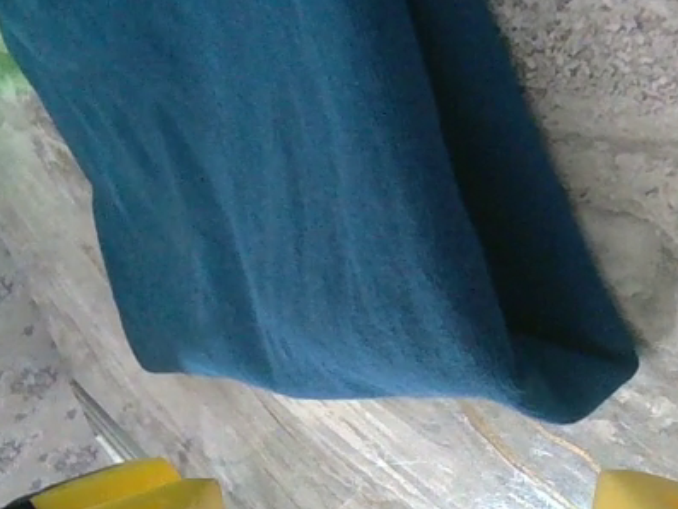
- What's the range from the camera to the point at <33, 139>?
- 38 cm.
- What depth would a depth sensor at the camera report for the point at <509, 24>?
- 10 cm.
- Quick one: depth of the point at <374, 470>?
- 21 cm.
